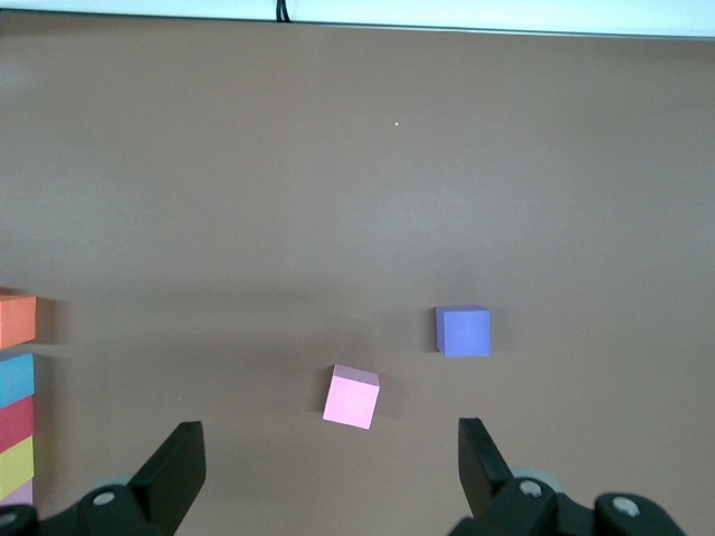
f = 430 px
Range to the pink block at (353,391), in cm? 56.8 cm.
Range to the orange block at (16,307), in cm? 57.4 cm.
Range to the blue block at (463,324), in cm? 56.1 cm.
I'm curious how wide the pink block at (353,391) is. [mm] 62 mm.
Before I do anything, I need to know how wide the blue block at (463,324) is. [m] 0.067 m.
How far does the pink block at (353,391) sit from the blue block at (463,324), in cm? 16.8 cm.
